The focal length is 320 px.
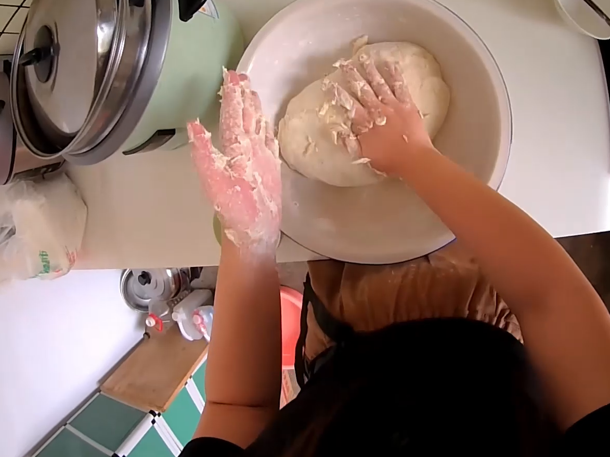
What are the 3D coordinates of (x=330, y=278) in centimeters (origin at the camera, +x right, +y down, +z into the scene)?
(3.6, 7.2, 45.4)

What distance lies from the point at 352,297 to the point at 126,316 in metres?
1.392

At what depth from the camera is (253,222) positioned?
0.256 m

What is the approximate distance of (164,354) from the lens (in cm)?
124.9

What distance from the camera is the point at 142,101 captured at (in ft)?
0.946

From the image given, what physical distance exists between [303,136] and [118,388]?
1.318 metres

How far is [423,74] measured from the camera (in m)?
0.356

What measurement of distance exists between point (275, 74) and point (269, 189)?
0.216m

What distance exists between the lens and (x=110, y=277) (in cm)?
142.8

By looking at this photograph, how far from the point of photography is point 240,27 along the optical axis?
1.357 feet

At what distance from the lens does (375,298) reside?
363 mm

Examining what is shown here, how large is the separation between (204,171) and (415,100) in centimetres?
28.2

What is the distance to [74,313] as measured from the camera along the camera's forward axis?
1.266 m

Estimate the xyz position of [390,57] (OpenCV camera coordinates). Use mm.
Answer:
(108, -218, 356)

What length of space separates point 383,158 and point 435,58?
0.168 metres

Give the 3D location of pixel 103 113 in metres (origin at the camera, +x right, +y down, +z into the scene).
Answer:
(-0.221, -0.126, 0.283)

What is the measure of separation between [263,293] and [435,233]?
23.1cm

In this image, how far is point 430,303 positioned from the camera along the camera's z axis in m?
0.325
